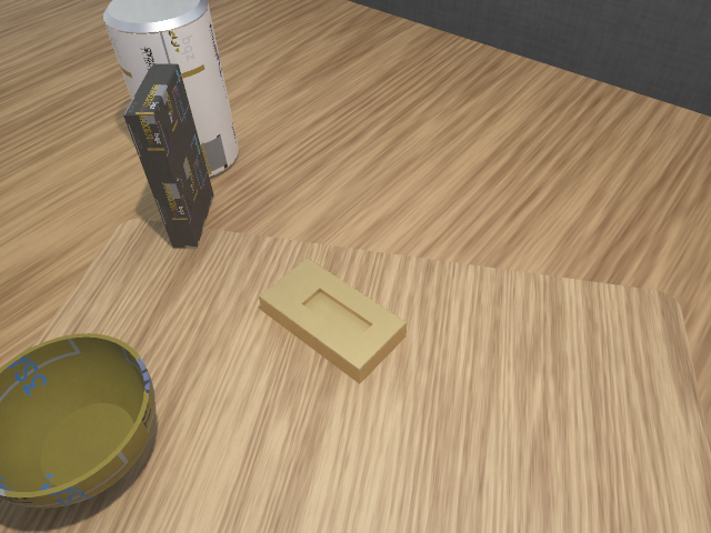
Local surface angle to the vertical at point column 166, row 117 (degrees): 0 deg
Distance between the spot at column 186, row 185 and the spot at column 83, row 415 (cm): 14.8 centimeters
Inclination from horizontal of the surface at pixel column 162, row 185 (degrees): 90 deg
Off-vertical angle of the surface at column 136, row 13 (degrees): 90 deg
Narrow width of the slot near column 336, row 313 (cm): 1.6 centimeters
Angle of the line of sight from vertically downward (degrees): 42 deg
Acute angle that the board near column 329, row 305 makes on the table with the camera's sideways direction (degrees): 41 deg
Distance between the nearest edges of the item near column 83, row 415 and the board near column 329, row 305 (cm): 7.8 centimeters
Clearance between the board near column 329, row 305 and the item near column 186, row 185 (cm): 7.3 centimeters
